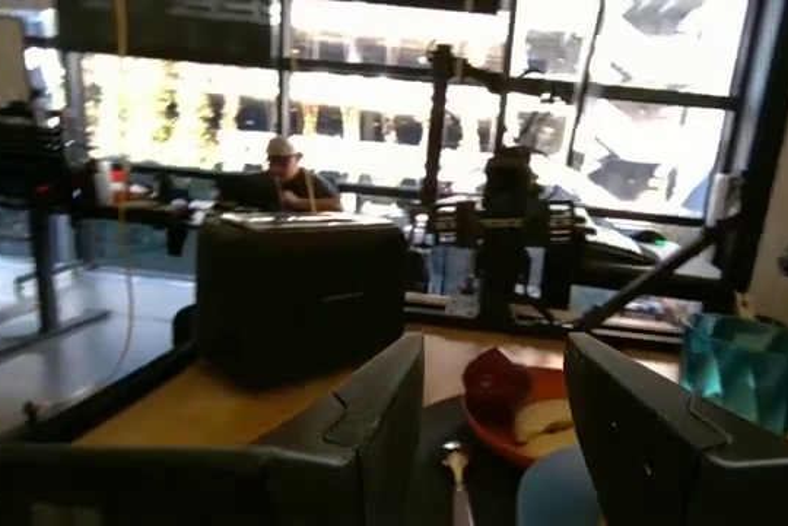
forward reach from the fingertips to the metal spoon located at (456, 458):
0.242m
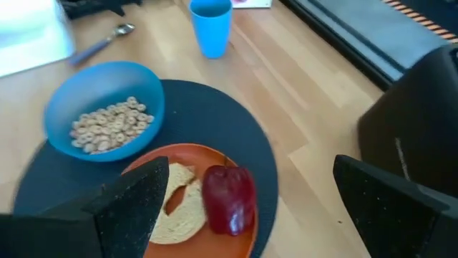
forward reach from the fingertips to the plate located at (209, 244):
0.130m
